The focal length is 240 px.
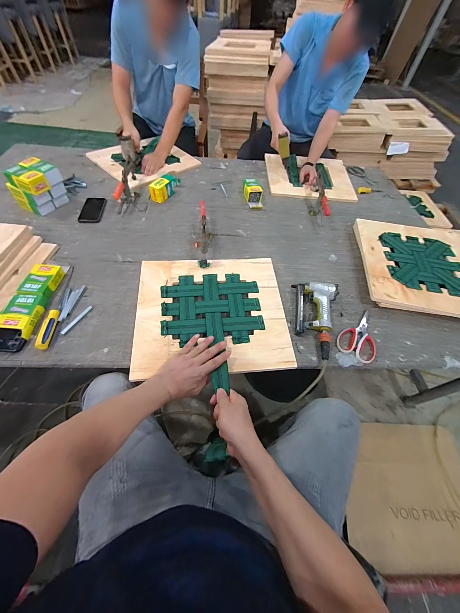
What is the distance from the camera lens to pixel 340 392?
109.7 centimetres

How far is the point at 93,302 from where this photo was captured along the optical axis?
2.293 feet

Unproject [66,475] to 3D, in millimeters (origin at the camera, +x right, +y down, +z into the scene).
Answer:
(-192, 198, 277)

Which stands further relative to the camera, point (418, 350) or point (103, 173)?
point (103, 173)

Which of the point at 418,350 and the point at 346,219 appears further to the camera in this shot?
the point at 346,219

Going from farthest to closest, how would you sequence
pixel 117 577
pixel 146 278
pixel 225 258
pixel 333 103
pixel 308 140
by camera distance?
pixel 308 140 → pixel 333 103 → pixel 225 258 → pixel 146 278 → pixel 117 577

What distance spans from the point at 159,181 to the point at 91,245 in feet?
1.312

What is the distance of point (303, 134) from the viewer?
4.596 ft

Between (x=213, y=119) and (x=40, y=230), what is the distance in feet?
5.655

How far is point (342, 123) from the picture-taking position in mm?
1917

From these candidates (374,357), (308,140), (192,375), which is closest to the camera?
(192,375)

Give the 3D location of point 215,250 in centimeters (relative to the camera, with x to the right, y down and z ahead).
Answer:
(-5.4, -20.6, 86.1)

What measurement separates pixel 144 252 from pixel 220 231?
0.995 feet

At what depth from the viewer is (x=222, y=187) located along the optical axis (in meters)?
1.113

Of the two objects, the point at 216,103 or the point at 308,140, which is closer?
the point at 308,140

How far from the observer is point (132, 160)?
102.5cm

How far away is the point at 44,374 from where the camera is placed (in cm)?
112.6

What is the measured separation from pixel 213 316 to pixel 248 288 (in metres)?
0.155

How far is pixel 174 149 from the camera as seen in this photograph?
50.78 inches

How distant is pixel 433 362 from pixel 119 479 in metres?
0.824

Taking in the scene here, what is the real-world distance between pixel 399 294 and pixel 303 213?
535 millimetres

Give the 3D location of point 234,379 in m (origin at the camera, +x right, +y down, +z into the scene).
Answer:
(0.021, 0.346, 1.119)

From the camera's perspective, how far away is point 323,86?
1211 mm
